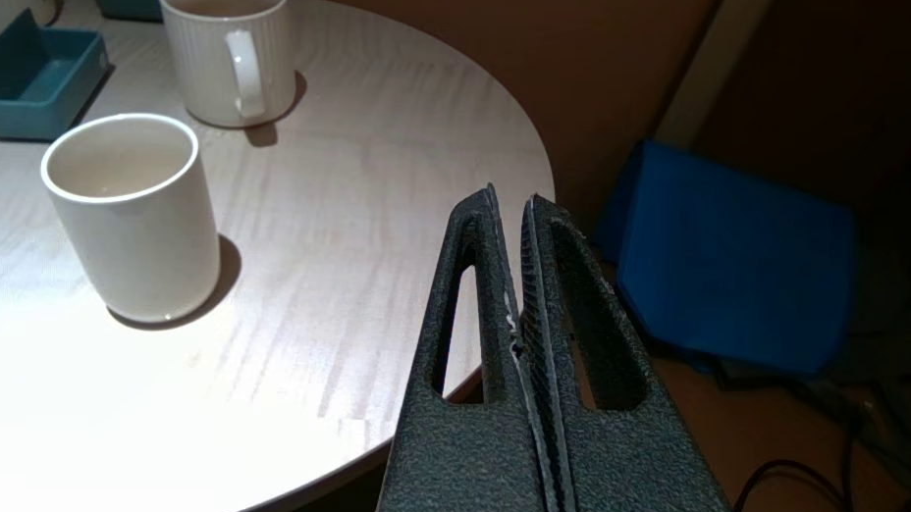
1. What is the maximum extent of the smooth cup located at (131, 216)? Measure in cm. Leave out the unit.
11.7
